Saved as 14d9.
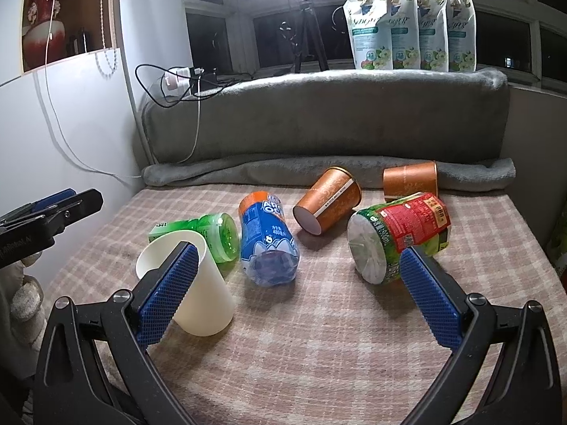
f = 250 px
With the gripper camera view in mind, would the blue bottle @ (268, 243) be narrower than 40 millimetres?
no
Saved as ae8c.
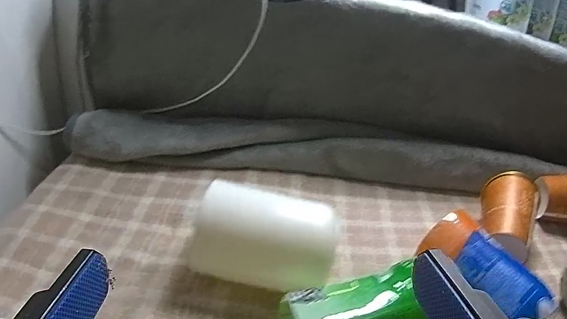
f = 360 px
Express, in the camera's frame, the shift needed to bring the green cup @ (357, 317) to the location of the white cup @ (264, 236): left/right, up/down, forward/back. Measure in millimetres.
left 53, up 38, forward 52
